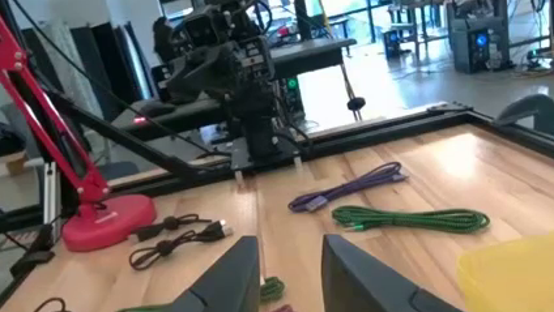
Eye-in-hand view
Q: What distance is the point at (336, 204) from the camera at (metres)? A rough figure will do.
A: ~0.57 metres
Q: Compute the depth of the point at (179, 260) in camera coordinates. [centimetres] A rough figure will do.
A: ~51 centimetres
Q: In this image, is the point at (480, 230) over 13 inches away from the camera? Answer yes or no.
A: Yes
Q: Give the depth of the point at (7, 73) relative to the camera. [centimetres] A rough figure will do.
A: ~58 centimetres
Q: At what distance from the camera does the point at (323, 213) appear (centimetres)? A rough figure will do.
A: ~55 centimetres
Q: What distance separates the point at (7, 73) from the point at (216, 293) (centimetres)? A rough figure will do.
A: ~65 centimetres
